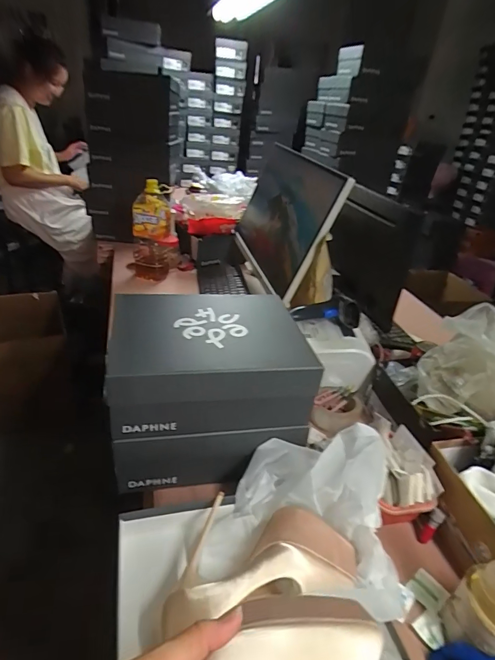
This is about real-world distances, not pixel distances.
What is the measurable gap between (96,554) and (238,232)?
119.9cm

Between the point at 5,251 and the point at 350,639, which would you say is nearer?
the point at 350,639

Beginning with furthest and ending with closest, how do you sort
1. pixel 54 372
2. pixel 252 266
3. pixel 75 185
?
pixel 75 185, pixel 54 372, pixel 252 266

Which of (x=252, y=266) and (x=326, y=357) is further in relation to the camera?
(x=252, y=266)

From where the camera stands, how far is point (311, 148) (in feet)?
6.401

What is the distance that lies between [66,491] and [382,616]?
4.312ft

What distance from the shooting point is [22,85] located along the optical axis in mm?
1652

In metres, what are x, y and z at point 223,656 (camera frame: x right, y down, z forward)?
(-0.015, 0.203, 0.251)

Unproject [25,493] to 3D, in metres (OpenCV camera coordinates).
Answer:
(-0.788, 0.581, 1.432)

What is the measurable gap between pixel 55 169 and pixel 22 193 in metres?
0.170

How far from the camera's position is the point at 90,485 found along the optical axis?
4.877ft

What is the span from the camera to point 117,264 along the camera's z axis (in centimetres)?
141.4

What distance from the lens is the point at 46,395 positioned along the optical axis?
1.518 meters

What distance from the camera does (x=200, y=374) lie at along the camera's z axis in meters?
0.545

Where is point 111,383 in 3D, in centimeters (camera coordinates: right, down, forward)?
(-17.3, 6.8, 51.1)

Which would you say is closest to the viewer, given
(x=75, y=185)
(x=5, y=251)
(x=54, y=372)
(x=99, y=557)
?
(x=99, y=557)

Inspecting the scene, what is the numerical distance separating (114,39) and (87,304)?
1.235 metres

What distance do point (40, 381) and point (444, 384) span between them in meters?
1.378

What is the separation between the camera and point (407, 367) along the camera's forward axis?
0.807m

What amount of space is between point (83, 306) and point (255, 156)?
159.6 centimetres

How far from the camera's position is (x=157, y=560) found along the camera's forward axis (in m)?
0.567

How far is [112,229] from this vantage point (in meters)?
1.430

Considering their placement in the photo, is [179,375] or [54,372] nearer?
[179,375]
